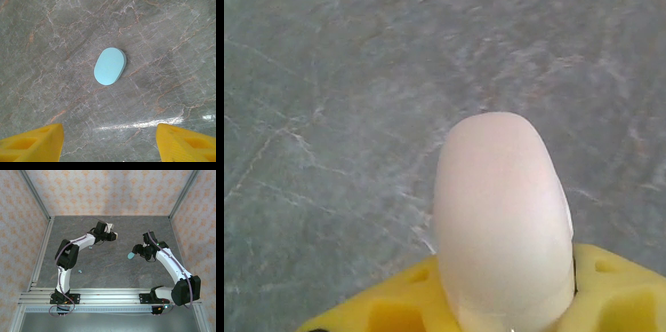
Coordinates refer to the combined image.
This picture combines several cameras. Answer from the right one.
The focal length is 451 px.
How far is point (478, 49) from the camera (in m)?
0.217
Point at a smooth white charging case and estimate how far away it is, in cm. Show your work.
Position in the image: (494, 208)
Endpoints: (501, 112), (505, 324)
Apparent size = √((505 − 501)² + (324 − 112)²) = 212 px
Physical size ≈ 3.3 cm
Distance from the camera = focal length × physical size ÷ apparent size = 451 × 3.3 ÷ 212 = 7.0 cm
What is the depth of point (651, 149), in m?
0.265
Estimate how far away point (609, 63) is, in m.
0.266
